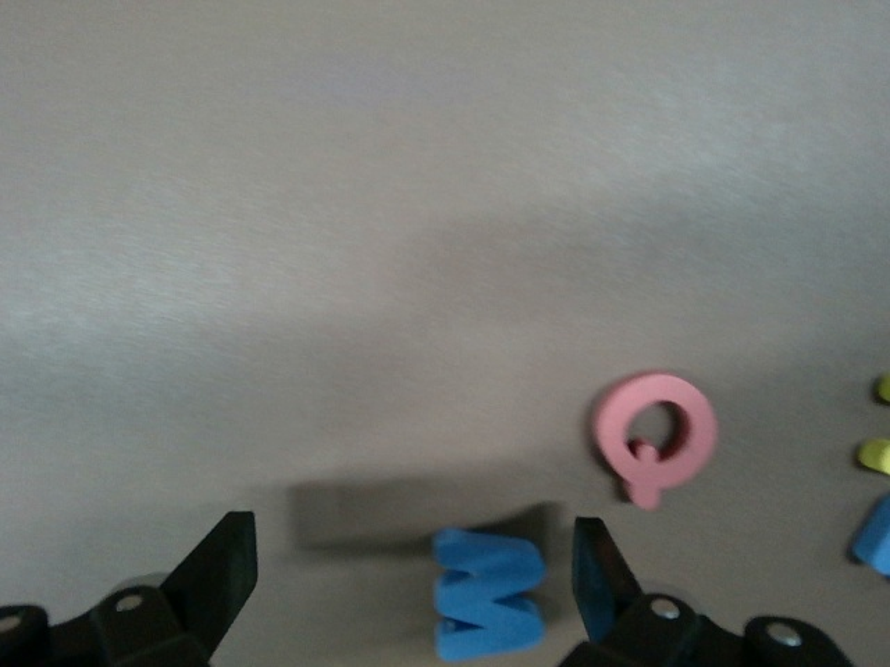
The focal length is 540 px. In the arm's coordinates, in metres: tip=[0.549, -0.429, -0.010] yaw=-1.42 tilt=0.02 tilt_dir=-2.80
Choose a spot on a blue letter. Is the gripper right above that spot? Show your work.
Blue letter: at (486, 595)
Where the gripper would land: (415, 543)
Offset right in the image ~ 0.021 m
Offset up in the image ~ -0.011 m
Image right, in the arm's axes = (cos(yaw), sin(yaw)) = (cos(-1.42), sin(-1.42)) = (0.150, -0.989)
Image up, in the arm's axes = (-sin(yaw), cos(yaw)) = (0.989, 0.150)
Move = offset right * image right + offset up * image up = 0.021 * (0.150, -0.989) + (-0.011) * (0.989, 0.150) = (-0.008, -0.022) m
Goal = tip + move = (0.549, -0.429) + (-0.008, -0.022) = (0.541, -0.451) m
Distance to move = sqrt((-0.008)**2 + (-0.022)**2) = 0.023 m
Lined up (within 0.02 m)? 0.023 >= 0.02, so no
